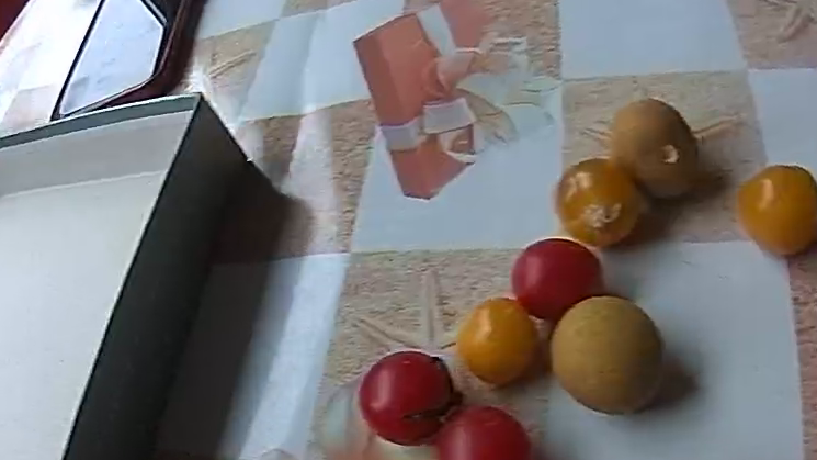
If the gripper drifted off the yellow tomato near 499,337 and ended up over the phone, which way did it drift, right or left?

left

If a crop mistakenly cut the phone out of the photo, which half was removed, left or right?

left

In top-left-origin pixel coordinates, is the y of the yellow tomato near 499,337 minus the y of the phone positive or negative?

positive

